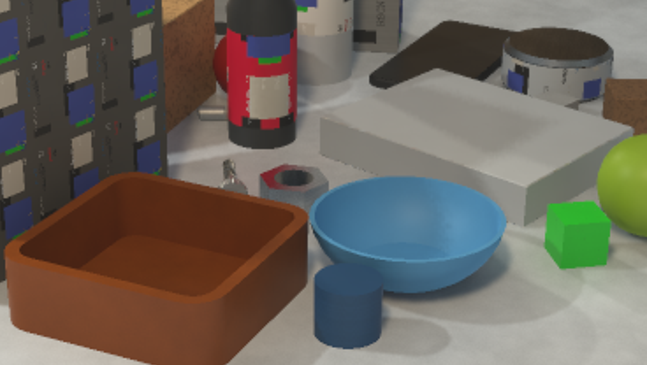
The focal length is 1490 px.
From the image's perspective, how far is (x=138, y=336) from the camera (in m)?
0.770

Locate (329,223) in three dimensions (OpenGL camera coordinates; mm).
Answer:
(4, -24, -878)

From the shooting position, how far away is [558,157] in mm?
956

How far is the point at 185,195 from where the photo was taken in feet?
2.878

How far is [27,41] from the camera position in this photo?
82.0 cm

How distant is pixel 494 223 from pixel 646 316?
0.103 meters

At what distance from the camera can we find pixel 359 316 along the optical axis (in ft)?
2.569

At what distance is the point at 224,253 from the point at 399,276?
12.1 centimetres

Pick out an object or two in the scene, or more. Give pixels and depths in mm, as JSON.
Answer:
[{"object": "bowl", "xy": [408, 230], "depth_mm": 901}, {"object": "phone", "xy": [449, 53], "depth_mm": 1194}, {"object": "box", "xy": [7, 60], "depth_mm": 812}]

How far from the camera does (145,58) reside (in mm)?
899

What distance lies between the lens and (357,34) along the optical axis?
3.974ft

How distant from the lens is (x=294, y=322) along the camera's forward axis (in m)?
0.816

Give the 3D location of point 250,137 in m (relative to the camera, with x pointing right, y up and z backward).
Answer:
(-0.050, 0.031, -1.029)
